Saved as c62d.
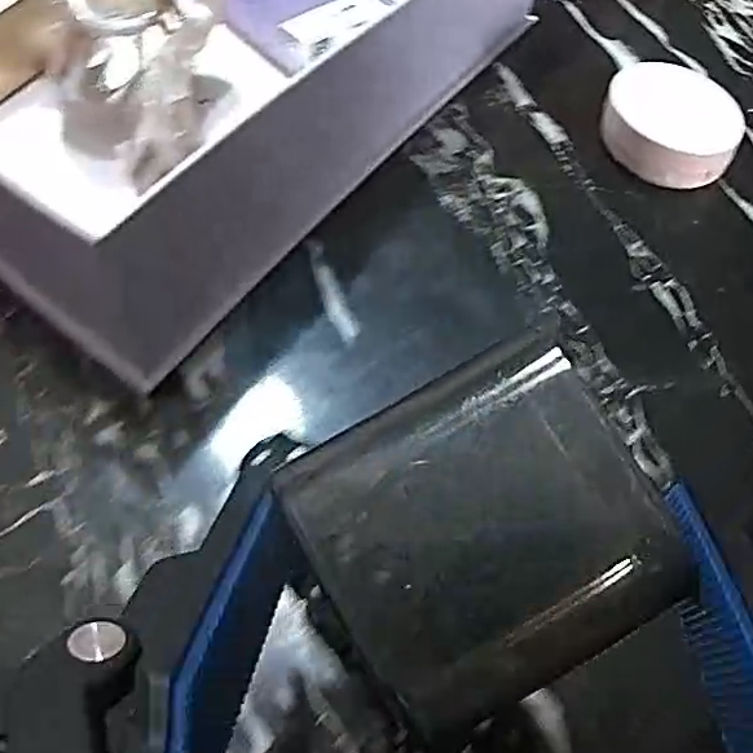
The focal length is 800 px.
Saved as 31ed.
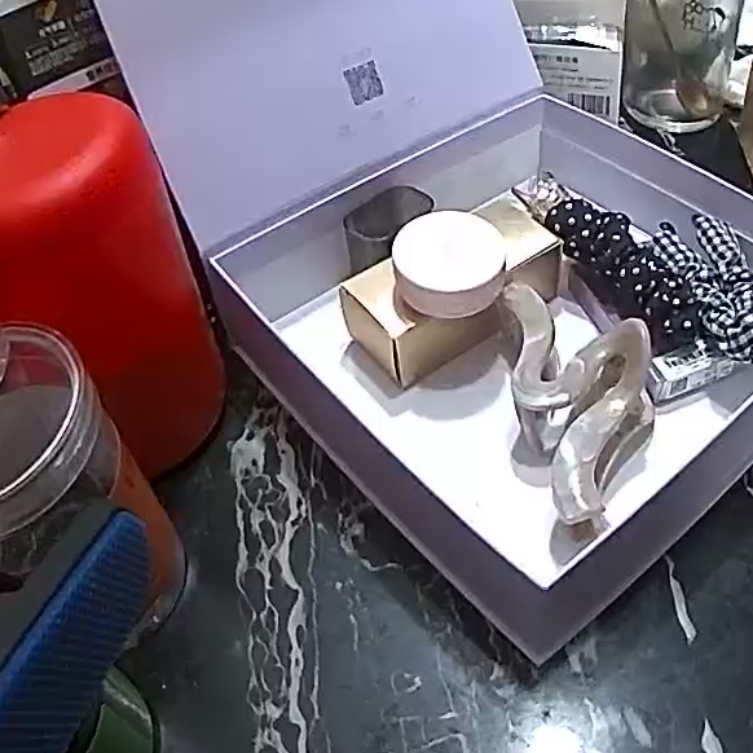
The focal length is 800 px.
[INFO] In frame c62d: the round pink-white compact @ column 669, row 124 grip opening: 5 cm
